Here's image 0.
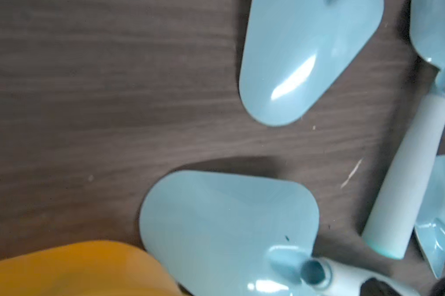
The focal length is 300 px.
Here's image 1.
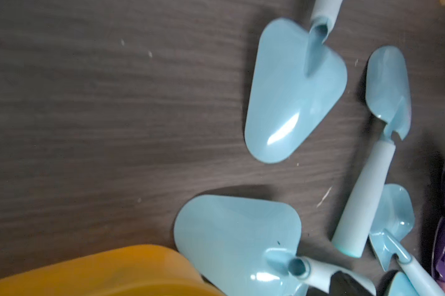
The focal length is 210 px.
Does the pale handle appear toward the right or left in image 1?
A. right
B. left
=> A.
